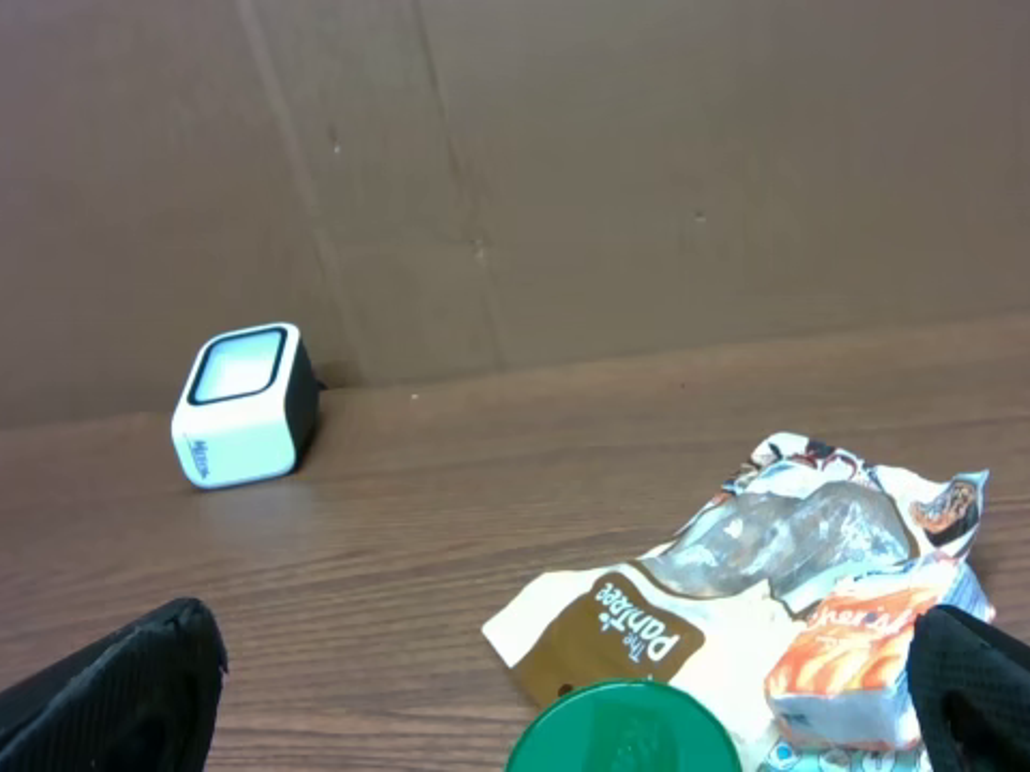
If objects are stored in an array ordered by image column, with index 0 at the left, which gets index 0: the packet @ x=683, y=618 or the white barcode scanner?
The white barcode scanner.
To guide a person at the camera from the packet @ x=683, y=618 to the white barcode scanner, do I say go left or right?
Left.
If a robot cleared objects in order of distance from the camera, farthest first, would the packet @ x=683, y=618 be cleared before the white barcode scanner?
No.
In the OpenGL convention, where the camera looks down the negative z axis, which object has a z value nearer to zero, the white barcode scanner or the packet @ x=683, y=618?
The packet.
